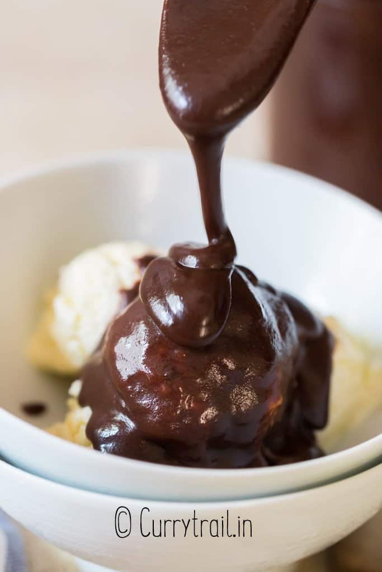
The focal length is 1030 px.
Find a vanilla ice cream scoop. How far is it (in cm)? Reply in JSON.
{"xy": [85, 305], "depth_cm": 32.9}
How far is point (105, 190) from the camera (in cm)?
36.5
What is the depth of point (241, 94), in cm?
24.8
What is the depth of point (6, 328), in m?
0.33
